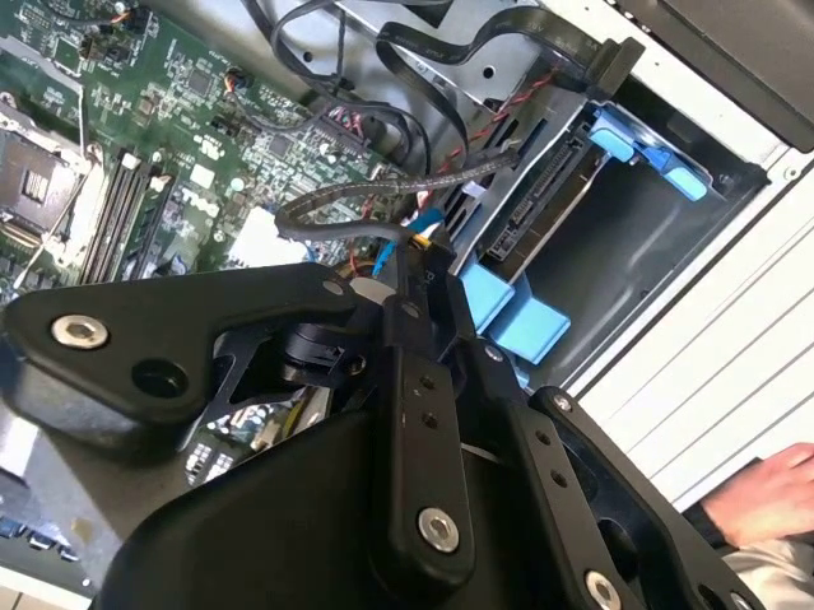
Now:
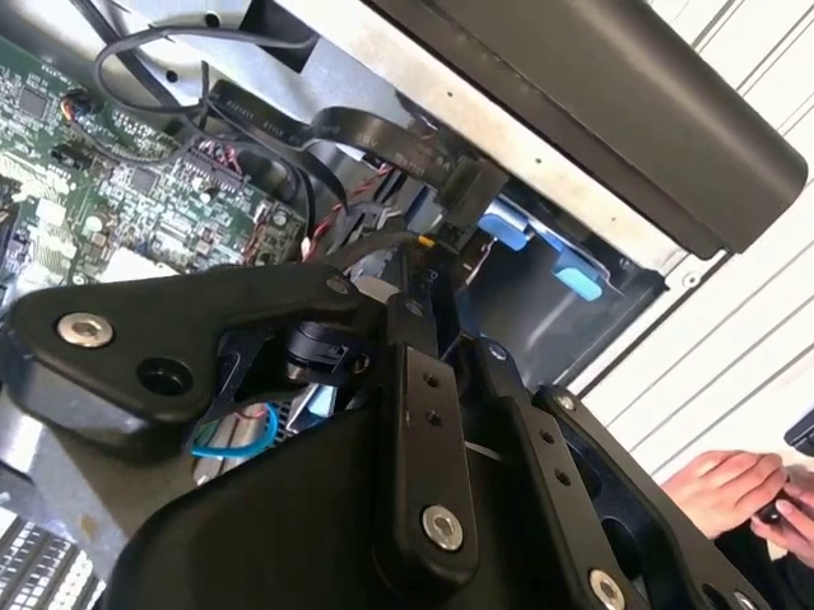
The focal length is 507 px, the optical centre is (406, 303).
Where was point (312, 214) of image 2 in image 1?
[428, 166]
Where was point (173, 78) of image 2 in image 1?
[309, 58]
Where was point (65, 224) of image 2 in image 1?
[212, 187]
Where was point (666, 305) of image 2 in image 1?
[768, 198]
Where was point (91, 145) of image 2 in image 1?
[240, 116]
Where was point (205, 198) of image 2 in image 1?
[331, 159]
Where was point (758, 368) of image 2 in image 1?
out of view
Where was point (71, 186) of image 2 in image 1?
[221, 153]
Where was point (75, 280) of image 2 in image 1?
[216, 237]
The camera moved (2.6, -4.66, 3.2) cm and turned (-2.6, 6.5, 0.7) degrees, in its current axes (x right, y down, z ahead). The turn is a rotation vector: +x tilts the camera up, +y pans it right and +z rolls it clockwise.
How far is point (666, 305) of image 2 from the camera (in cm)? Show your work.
Same point in image 1: (768, 198)
Lens distortion: small
Corrected for the turn = (768, 198) rotated by (2.6, -6.5, -0.7) degrees = (689, 178)
Parallax in y = 178 − 305 = -127 px
Pixels from centre = 178 − 303 = -125 px
Depth = (focal length × move down − pixels from centre × move ahead) ÷ parallax = (507 × (-4.66) − (-125) × 3.2) ÷ (-127) = (-2362.62 − (-400)) ÷ (-127) = -1962.62 ÷ (-127) = 15.5 cm
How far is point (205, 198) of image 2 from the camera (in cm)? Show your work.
Same point in image 1: (331, 159)
Lens distortion: small
Corrected for the turn = (331, 159) rotated by (2.6, -6.5, -0.7) degrees = (267, 131)
Parallax in y = 131 − 198 = -67 px
Pixels from centre = 131 − 303 = -172 px
Depth = (focal length × move down − pixels from centre × move ahead) ÷ parallax = (507 × (-4.66) − (-172) × 3.2) ÷ (-67) = (-2362.62 − (-550.4)) ÷ (-67) = -1812.22 ÷ (-67) = 27.0 cm
